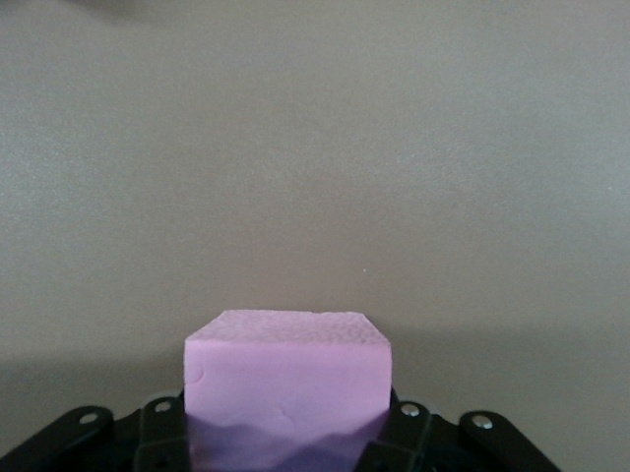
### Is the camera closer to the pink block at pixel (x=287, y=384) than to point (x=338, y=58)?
Yes.

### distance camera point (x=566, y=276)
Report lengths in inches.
7.8 inches.

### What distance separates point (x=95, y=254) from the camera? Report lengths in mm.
156 millimetres.

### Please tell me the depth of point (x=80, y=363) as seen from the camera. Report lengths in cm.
15.2 centimetres.

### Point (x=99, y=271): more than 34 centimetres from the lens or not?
No.

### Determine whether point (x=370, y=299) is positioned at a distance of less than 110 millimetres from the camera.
No.

